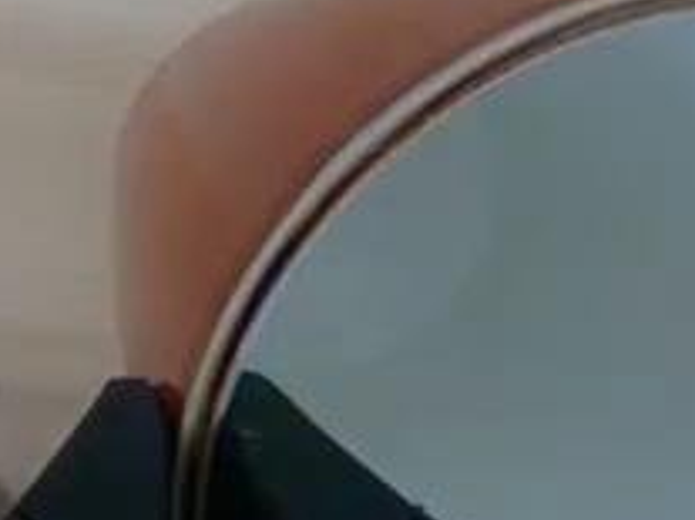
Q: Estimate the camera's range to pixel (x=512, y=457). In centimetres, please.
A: 14.2
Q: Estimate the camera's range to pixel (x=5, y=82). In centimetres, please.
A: 29.5
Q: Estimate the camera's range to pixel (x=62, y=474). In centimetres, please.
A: 7.7
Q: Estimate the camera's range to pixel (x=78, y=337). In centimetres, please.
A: 29.9
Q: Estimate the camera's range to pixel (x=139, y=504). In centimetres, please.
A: 7.4
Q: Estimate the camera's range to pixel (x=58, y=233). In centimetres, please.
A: 29.9
